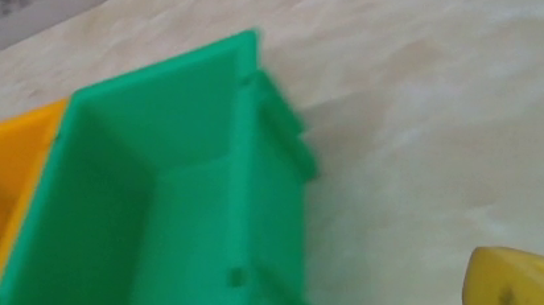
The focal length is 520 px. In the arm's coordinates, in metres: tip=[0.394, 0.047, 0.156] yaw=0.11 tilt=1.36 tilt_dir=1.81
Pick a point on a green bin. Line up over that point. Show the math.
Green bin: pixel (182, 258)
Where the gripper would land: below the image
Offset right in the image ≈ -0.097 m
Offset up in the image ≈ 0.104 m
Image right, in the arm's axes = (cos(yaw), sin(yaw)) = (cos(0.11), sin(0.11)) = (0.994, 0.110)
Image up, in the arm's axes = (-sin(yaw), cos(yaw)) = (-0.110, 0.994)
Move = offset right × image right + offset up × image up = -0.097 × (0.994, 0.110) + 0.104 × (-0.110, 0.994) = (-0.108, 0.093) m
Goal = tip + move = (0.394, 0.047) + (-0.108, 0.093) = (0.286, 0.140) m
Length of the move = √((-0.108)² + 0.093²) = 0.143 m
Lined up before moving (within 0.02 m)? 0.143 ≥ 0.02, so no
